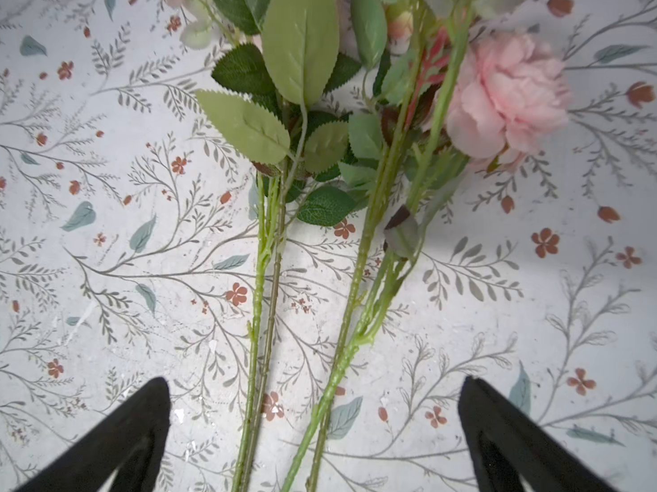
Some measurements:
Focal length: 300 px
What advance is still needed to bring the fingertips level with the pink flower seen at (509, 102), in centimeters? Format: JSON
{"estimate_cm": 11.4}

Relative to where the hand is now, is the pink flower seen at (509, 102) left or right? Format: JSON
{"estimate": "right"}

